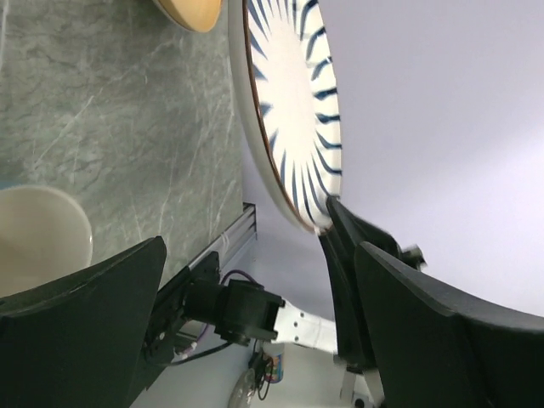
To bring the striped plate near [290, 61] to the mug near [46, 233], is the motion to the right or to the left in the image?
A) left B) right

A) left

Tell me whether the mug near [46, 233] needs to go down or up in the image to reach the striped plate near [290, 61].
A) down B) up

B) up

Is advancing the gripper 60 millimeters enough to take its fingertips past the striped plate near [290, 61]?
A) Yes B) No

B) No

